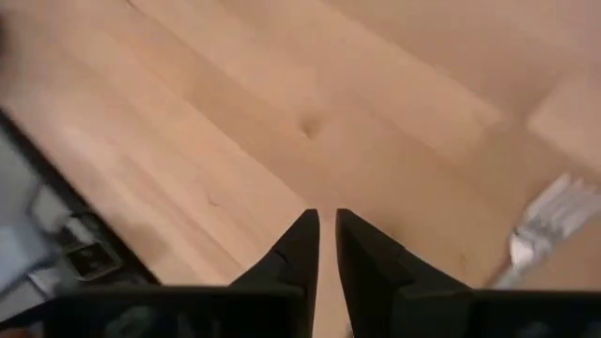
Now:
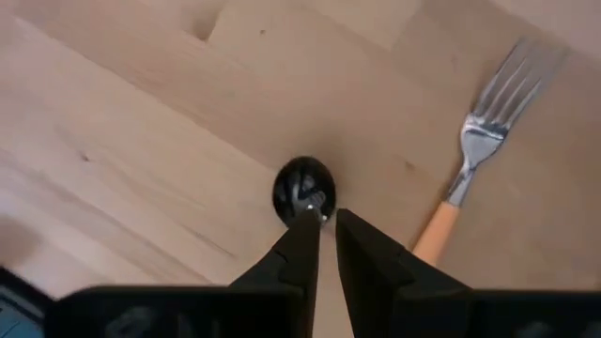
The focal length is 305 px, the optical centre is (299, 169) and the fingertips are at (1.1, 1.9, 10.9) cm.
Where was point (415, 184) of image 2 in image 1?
[465, 271]
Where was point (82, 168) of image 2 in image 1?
[209, 209]
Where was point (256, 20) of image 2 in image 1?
[351, 130]
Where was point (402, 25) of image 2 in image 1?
[467, 147]
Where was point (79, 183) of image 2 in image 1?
[205, 219]
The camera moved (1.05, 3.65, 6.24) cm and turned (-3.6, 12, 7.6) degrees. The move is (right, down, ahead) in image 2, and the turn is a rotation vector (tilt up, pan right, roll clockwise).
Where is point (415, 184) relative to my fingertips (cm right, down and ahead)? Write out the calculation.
In image 1: (465, 271)
Lens distortion: small
With the camera's turn undone = (465, 271) rotated by (3.6, -12, -7.6) degrees = (397, 226)
Parallax in y = 226 − 184 = 42 px
Pixels from centre = 226 − 169 = 57 px
Depth = (focal length × move down − pixels from centre × move ahead) / parallax = (305 × 3.65 − 57 × 6.24) / 42 = (1113.25 − 355.68) / 42 = 757.57 / 42 = 18.0 cm
Right of the camera = (x − centre x) × depth / focal length = (415 − 299) × 18.0 / 305 = 6.8 cm
Down from the camera = (y − centre y) × depth / focal length = (184 − 169) × 18.0 / 305 = 0.9 cm
Offset = (right, down, depth) − fingertips = (6.8, 0.9, 18.0) − (1.1, 1.9, 10.9) = (5.7, -1.0, 7.1) cm
Between the fingers? no
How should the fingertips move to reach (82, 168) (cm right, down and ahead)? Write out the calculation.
In image 1: (209, 209)
Lens distortion: small
With the camera's turn undone = (209, 209) rotated by (3.6, -12, -7.6) degrees = (141, 209)
Parallax in x = 141 − 82 = 59 px
Pixels from centre = 141 − 299 = -158 px
Depth = (focal length × move right − pixels from centre × move ahead) / parallax = (305 × 1.05 − (-158) × 6.24) / 59 = (320.25 − (-985.92)) / 59 = 1306.17 / 59 = 22.1 cm
Right of the camera ≈ -15.9 cm
Down from the camera ≈ 0.0 cm
Offset = (right, down, depth) − fingertips = (-15.9, 0.0, 22.1) − (1.1, 1.9, 10.9) = (-17.0, -1.9, 11.2) cm
Between the fingers? no
